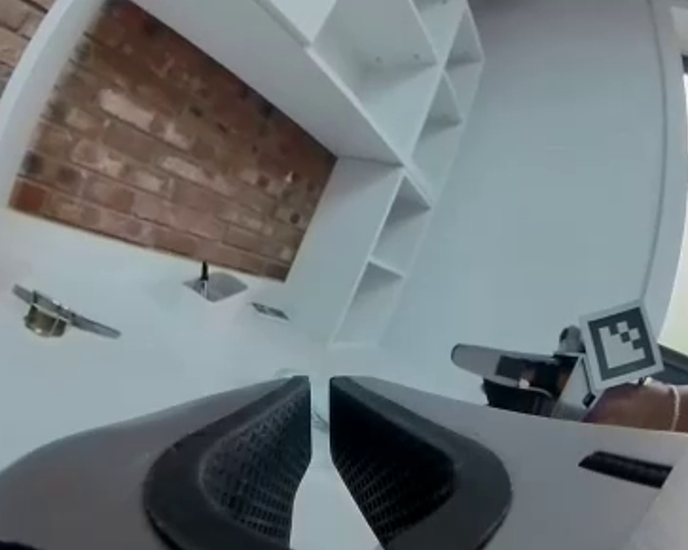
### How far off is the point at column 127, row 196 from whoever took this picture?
Approximately 495 millimetres

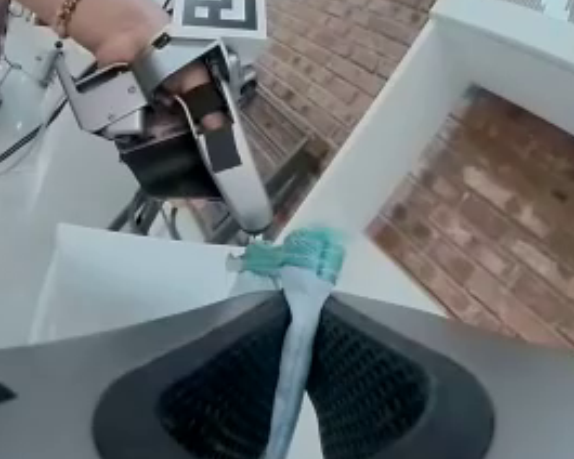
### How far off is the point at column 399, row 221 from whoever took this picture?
Approximately 773 millimetres

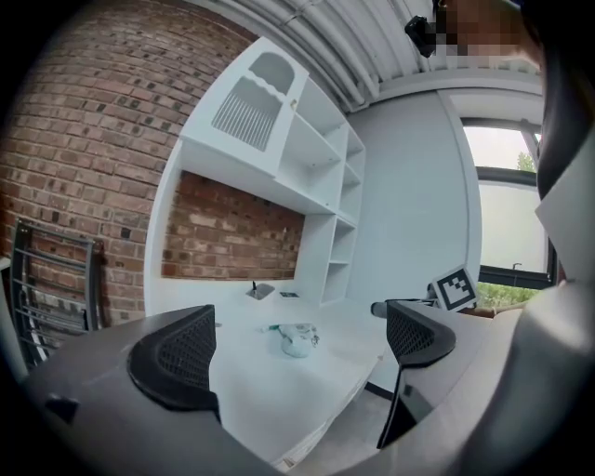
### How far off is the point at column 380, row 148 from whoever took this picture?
Approximately 975 millimetres

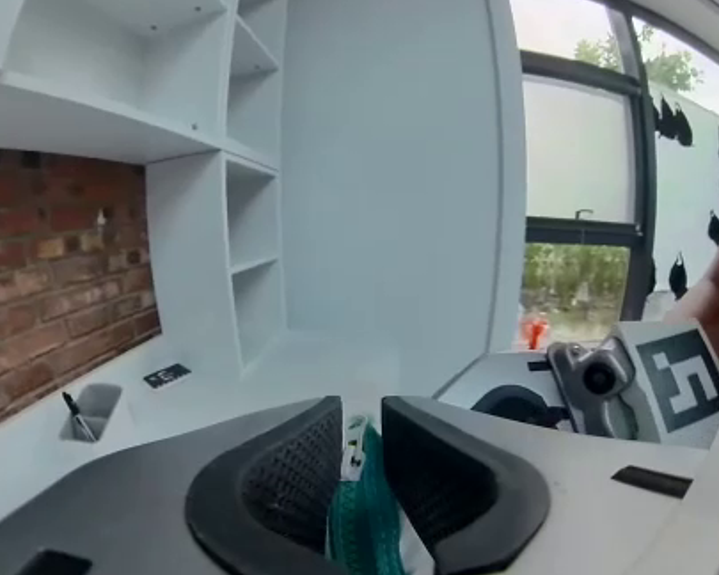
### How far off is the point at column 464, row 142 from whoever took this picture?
Approximately 798 millimetres

